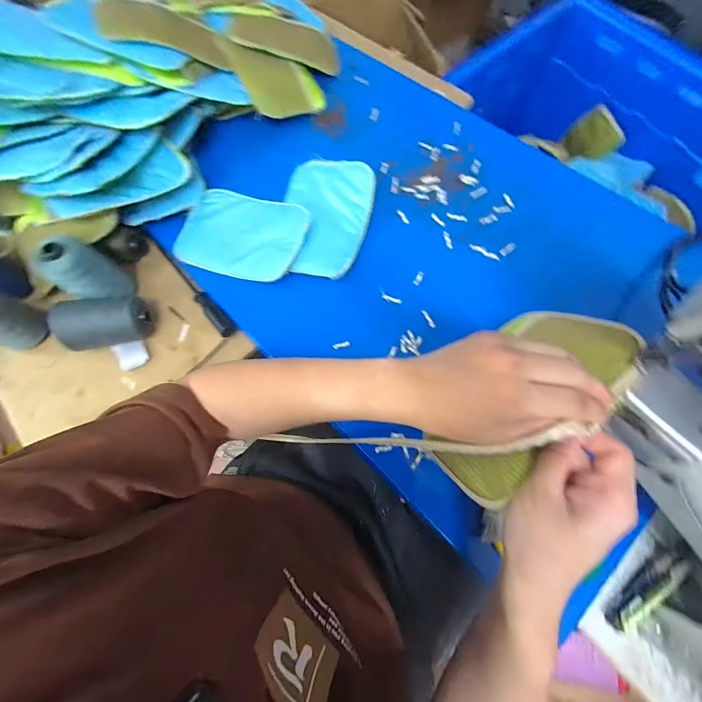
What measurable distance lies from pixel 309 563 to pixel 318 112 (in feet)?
2.322

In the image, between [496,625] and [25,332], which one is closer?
[496,625]

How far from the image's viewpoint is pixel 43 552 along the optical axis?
154 millimetres

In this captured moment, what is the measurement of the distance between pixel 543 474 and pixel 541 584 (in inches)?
2.88

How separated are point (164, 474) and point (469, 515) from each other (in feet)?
1.084

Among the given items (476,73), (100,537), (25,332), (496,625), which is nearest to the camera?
(100,537)

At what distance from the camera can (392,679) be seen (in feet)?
0.943

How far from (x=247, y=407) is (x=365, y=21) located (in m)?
1.328

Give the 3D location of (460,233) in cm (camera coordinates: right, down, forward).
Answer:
(17.1, -18.4, 47.8)

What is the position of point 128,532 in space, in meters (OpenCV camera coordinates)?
(-0.140, 0.115, 0.194)

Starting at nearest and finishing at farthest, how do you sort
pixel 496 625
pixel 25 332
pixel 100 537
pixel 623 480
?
pixel 100 537 → pixel 623 480 → pixel 496 625 → pixel 25 332

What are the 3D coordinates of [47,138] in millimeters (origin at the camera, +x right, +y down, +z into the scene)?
(-453, -317, 459)

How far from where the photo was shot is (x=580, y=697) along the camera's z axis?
513 mm

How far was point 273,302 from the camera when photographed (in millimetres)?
460

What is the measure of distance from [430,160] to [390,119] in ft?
0.396

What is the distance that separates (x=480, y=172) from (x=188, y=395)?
54.9 centimetres

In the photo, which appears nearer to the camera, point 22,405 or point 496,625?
point 496,625

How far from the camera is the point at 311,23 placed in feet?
2.056

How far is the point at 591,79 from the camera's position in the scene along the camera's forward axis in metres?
0.918

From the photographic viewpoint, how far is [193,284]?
0.497 meters

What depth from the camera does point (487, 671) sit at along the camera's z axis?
241 millimetres

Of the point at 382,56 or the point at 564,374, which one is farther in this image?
the point at 382,56

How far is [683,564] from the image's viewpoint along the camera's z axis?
1.039 ft
